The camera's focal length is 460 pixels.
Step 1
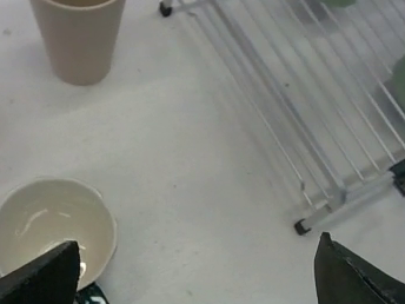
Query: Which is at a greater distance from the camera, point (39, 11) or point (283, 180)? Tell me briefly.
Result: Point (283, 180), by depth.
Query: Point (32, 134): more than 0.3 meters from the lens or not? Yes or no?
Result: yes
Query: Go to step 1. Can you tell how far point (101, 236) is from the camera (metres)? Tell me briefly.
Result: 0.320 meters from the camera.
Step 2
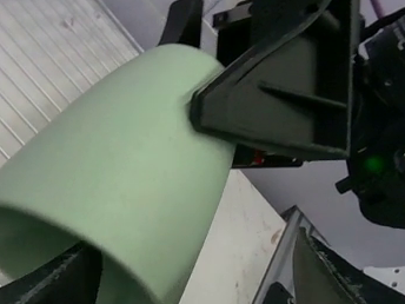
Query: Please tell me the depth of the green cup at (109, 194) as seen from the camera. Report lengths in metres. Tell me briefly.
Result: Estimated at 0.135 meters.
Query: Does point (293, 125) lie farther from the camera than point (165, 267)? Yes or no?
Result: yes
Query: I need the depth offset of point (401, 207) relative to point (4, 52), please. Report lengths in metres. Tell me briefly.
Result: Roughly -0.235 meters.
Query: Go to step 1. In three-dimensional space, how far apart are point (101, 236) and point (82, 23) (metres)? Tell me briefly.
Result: Somewhere around 0.179 meters.
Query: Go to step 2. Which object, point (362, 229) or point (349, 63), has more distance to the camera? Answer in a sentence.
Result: Point (362, 229) is the more distant one.
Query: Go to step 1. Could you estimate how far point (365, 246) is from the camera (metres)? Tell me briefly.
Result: Roughly 0.474 meters from the viewpoint.
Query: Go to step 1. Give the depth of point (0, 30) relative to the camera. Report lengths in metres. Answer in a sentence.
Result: It's about 0.496 meters away.
